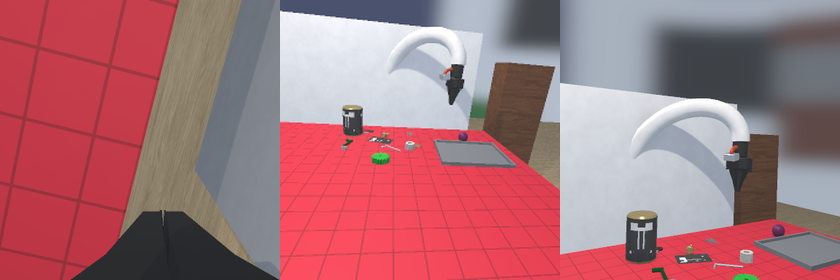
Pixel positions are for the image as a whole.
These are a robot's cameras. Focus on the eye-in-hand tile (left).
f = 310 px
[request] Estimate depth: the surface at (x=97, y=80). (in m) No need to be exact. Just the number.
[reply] 0.22
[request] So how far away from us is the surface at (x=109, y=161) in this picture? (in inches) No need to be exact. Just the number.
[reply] 9
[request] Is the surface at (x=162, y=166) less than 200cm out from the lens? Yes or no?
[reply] Yes
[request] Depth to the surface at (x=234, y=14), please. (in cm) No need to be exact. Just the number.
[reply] 110
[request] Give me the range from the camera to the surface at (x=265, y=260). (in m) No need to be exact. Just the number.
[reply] 0.50
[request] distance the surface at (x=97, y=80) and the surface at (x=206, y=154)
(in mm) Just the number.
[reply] 874
